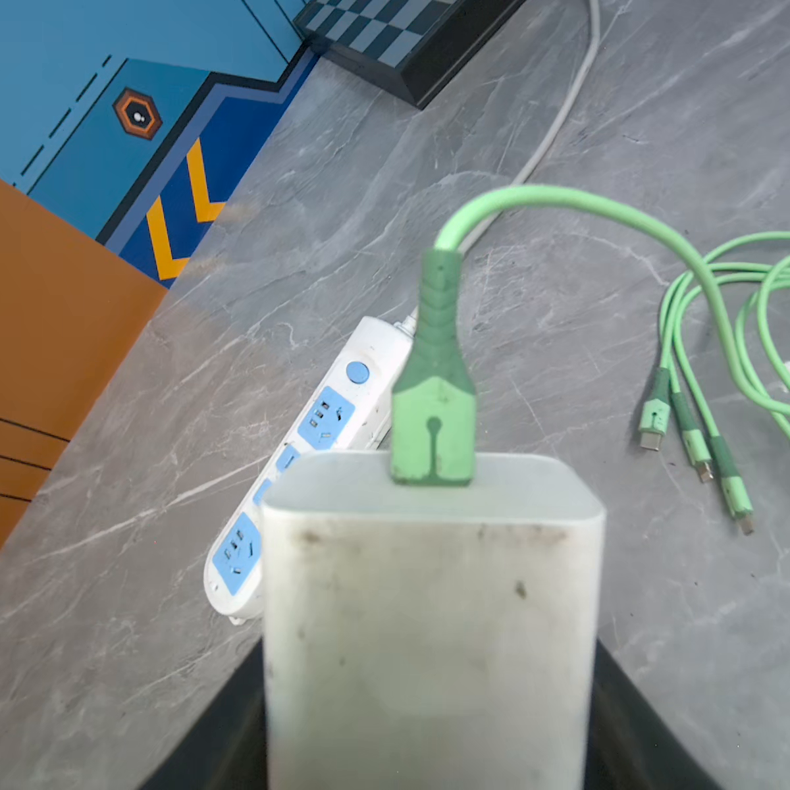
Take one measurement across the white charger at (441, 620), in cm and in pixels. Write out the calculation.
Real size ≈ 5.0 cm
Endpoints: (263, 620), (597, 620)
Apparent size = 597 − 263 = 334 px
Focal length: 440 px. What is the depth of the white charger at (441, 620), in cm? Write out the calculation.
Distance = focal length × real size / apparent size = 440 × 5.0 / 334 = 6.6 cm
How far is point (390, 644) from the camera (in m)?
0.064
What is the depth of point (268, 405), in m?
0.352
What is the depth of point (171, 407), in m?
0.418
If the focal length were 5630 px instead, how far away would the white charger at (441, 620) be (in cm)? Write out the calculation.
Distance = focal length × real size / apparent size = 5630 × 5.0 / 334 = 84.3 cm
